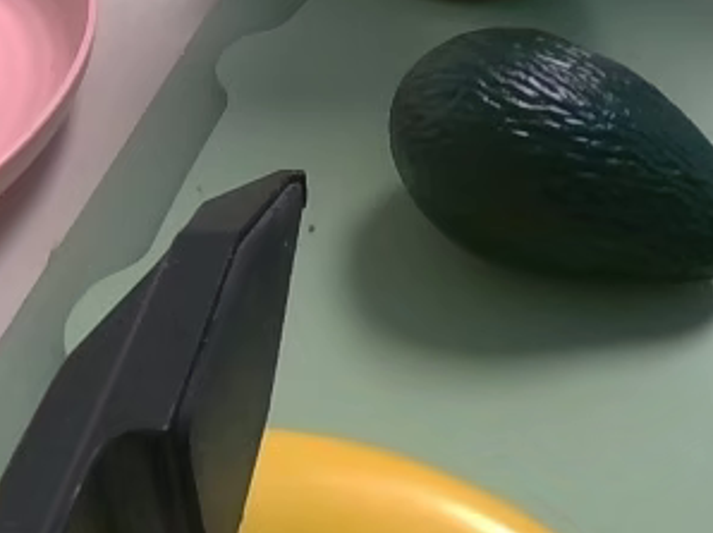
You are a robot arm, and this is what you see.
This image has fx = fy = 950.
(1) More than 63 centimeters between the camera and the spot at pixel (269, 123)?
Solution: no
(2) How far off is the spot at pixel (699, 414) from whoever took this picture, in centimetres? A rough figure will do. Tell me briefly.
Solution: Around 22 centimeters.
(3) Let me know whether the spot at pixel (410, 311) is farther from the camera than 50 centimeters.
Solution: no
(4) what depth is the spot at pixel (132, 278) at
In centimetres, please. A rough figure will do. Tell me briefly.
Solution: Roughly 26 centimeters.
(5) Give the depth of the spot at pixel (63, 247) relative to the camera. In centimetres, please. A rough figure will do. Tell me briefly.
Solution: Approximately 26 centimeters.
(6) How far does the spot at pixel (496, 244) lie from the point of view of this shot, in centimetres? A rough figure will do. Tell me briefly.
Solution: The camera is 24 centimeters from the spot at pixel (496, 244).
(7) the camera and the spot at pixel (599, 268) less than 10 centimeters apart?
Solution: no
(8) Quick check: how far is the spot at pixel (599, 268) from the spot at pixel (132, 278), in centimetres? A rough figure will do. Tell me briefly.
Solution: Close to 12 centimeters.
